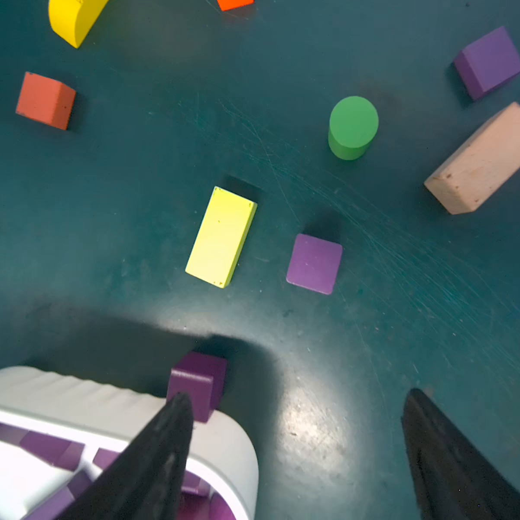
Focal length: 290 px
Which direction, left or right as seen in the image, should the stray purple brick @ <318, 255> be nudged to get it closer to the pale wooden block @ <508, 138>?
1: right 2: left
1
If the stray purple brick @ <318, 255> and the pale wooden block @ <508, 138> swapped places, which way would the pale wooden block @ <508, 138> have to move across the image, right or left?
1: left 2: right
1
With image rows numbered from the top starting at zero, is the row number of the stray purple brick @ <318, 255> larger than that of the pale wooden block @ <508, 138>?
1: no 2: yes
2
